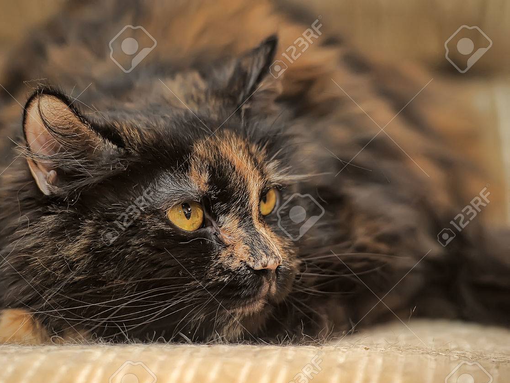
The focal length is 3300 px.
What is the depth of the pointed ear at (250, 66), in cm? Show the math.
Endpoints: (216, 87), (277, 46)
Physical size ≈ 3.3 cm
Size in pixels = √((277 - 216)² + (87 - 46)²) = 73 px
Distance = focal length × physical size / size in pixels = 3300 × 3.3 / 73 = 149.2 cm
